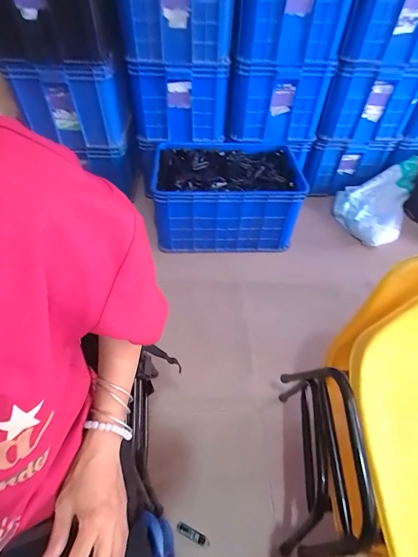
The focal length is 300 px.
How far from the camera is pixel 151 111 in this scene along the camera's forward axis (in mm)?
1208

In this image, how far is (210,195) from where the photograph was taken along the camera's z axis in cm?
108.3

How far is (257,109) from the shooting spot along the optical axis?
1222 mm

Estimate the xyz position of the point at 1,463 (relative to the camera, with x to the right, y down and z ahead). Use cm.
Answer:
(-15.5, 13.8, 22.3)

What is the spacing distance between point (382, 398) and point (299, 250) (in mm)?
937

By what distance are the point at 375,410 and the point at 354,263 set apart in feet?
2.754

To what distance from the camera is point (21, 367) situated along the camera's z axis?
199 mm

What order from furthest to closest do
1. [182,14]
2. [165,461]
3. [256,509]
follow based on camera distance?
[182,14], [165,461], [256,509]

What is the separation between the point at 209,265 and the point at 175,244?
0.170 metres

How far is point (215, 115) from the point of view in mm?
1225

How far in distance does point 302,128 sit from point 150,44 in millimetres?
666

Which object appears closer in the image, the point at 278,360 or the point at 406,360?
the point at 406,360

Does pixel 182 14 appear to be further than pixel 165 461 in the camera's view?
Yes

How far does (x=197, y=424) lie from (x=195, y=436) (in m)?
0.032

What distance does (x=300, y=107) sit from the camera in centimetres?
119.8

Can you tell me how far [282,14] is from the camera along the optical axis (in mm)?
1047

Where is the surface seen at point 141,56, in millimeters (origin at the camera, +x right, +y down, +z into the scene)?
(-244, -805, 1079)

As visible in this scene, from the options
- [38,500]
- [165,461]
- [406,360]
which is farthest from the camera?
[165,461]

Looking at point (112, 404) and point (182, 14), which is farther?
point (182, 14)

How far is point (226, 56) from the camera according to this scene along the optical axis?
42.46 inches

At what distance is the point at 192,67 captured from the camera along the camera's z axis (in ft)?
3.597

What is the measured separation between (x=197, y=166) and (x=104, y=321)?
41.95 inches

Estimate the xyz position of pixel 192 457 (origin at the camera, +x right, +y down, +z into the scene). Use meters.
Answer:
(-0.049, 0.521, 0.870)
